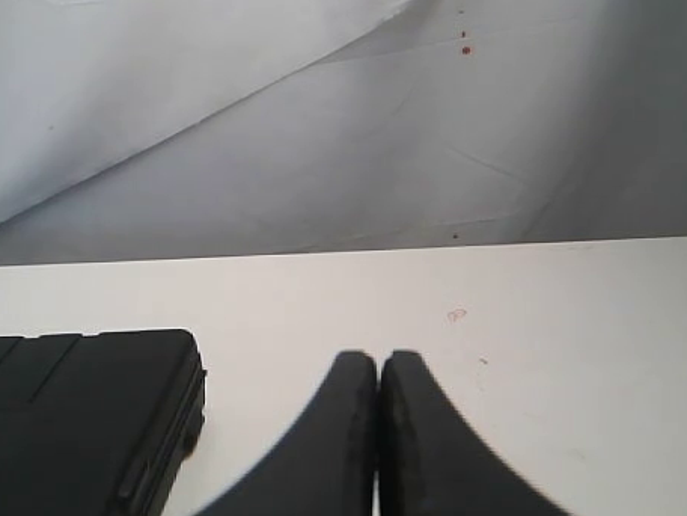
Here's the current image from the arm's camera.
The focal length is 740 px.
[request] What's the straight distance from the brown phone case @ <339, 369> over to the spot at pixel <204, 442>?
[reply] Not in frame.
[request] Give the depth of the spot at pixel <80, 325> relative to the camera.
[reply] 625 mm.
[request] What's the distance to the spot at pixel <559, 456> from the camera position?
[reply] 440 mm.
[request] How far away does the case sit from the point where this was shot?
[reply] 386 mm.
